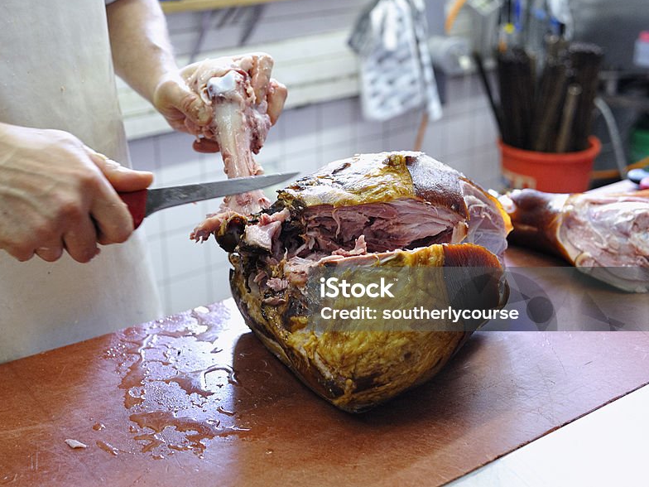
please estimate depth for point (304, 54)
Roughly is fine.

225 centimeters

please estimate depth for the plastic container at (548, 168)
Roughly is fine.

209 centimeters

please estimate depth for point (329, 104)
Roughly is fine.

235 centimeters

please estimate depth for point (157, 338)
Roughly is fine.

135 centimeters

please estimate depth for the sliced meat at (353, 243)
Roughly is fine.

128 centimeters

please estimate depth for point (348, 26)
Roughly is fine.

233 centimeters

